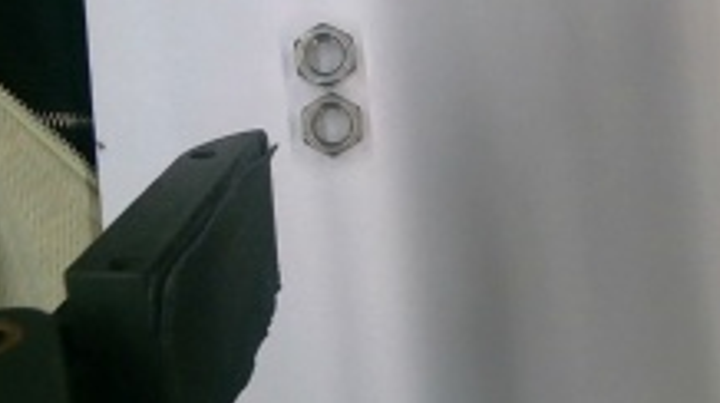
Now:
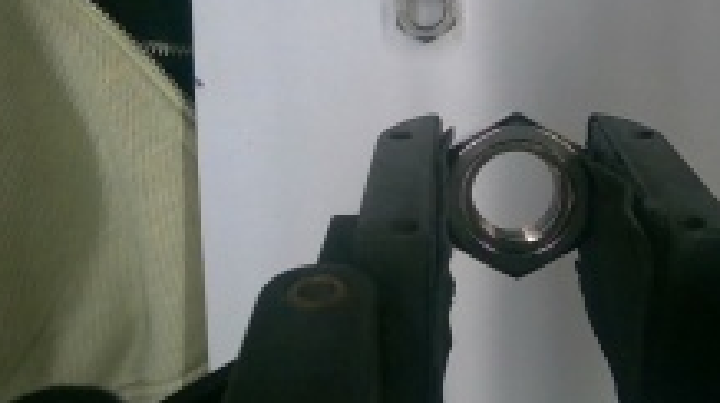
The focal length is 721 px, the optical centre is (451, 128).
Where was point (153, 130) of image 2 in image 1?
[55, 202]
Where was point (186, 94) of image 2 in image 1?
[89, 162]
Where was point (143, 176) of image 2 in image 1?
[45, 251]
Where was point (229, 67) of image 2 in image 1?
[128, 129]
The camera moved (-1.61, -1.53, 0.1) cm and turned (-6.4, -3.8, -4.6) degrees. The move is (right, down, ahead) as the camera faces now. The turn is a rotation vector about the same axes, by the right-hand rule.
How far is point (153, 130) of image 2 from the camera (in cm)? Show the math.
In image 1: (55, 202)
Lens distortion: small
Without the rotation = (55, 202) rotated by (6.4, 3.8, 4.6) degrees = (115, 91)
Disparity in y = 91 - 130 = -39 px
Pixels from centre = 91 - 128 = -37 px
Depth = (focal length * move down - pixels from centre * move ahead) / disparity = (721 * (-1.53) - (-37) * 0.1) / (-39) = (-1103.13 - (-3.7)) / (-39) = -1099.43 / (-39) = 28.2 cm
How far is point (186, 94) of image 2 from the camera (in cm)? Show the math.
In image 1: (89, 162)
Lens distortion: small
Without the rotation = (89, 162) rotated by (6.4, 3.8, 4.6) degrees = (148, 55)
Disparity in y = 55 - 94 = -39 px
Pixels from centre = 55 - 128 = -73 px
Depth = (focal length * move down - pixels from centre * move ahead) / disparity = (721 * (-1.53) - (-73) * 0.1) / (-39) = (-1103.13 - (-7.3)) / (-39) = -1095.83 / (-39) = 28.1 cm
